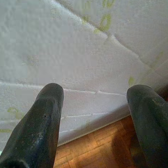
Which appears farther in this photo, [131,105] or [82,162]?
[82,162]

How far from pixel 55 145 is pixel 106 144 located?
673 millimetres

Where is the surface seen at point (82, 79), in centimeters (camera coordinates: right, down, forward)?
(-0.2, -0.8, 23.3)

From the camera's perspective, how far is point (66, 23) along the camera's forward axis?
0.453 ft

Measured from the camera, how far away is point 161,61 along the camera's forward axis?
0.965 feet

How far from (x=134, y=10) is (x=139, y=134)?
0.13 meters

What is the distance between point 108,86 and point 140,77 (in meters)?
0.09

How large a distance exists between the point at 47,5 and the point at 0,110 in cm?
17.9

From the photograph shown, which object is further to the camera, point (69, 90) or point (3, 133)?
point (3, 133)

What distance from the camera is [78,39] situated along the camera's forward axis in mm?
160

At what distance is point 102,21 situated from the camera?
0.15 metres

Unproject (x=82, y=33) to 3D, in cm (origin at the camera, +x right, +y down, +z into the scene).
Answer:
(-0.2, -5.4, 15.5)

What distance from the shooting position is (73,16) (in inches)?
5.30

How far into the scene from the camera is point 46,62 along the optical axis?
17.0 centimetres

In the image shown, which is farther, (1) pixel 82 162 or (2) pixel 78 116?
(1) pixel 82 162

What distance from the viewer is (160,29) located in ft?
0.66

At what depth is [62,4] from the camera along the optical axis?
0.400ft
